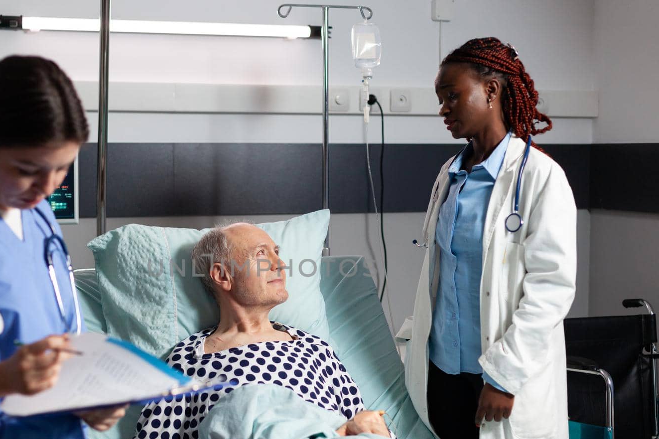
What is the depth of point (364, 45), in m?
2.61
